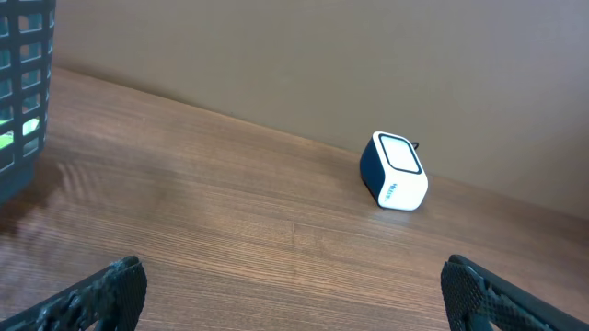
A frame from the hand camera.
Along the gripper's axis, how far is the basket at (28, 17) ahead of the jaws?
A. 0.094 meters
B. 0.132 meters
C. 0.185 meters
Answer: C. 0.185 meters
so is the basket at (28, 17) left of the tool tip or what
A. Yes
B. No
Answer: A. Yes
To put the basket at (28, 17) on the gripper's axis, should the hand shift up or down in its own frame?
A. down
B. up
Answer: B. up
